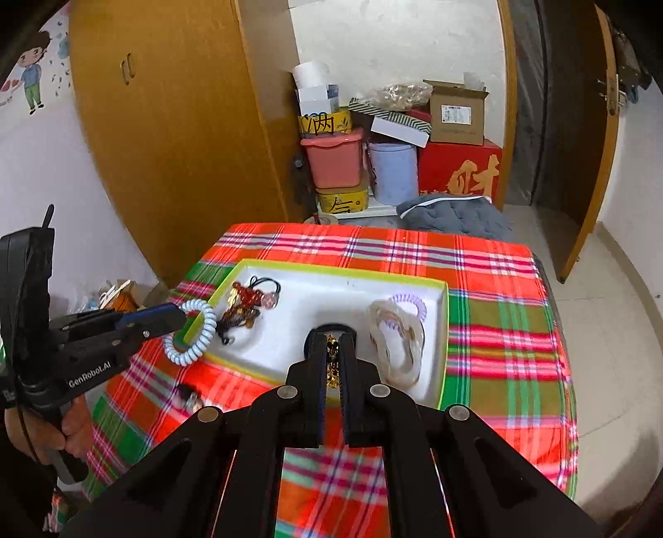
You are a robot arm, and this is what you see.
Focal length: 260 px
* **camera depth of the surface at (242, 312) (centimetres):** 31.0
* **camera range gap the surface at (171, 263) over the surface at (317, 257) (centimetres):** 62.8
* **viewer distance to the surface at (304, 87) (centimetres):** 72.7
* **the surface at (297, 445) camera distance (centimetres):** 6.7
* **the surface at (385, 249) compared to the surface at (261, 135), nearer:** surface at (385, 249)
